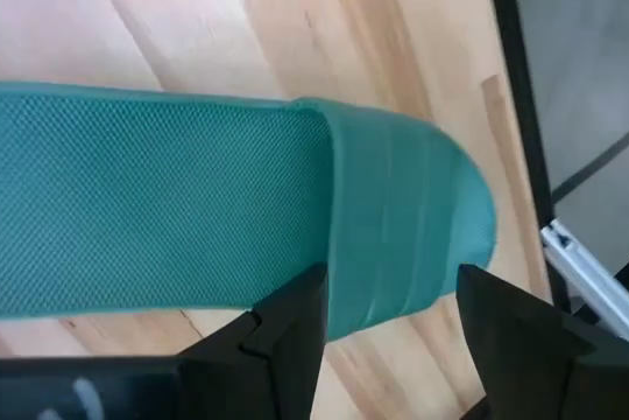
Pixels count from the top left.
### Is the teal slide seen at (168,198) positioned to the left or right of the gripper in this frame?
left

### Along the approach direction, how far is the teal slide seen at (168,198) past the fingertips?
0.034 metres

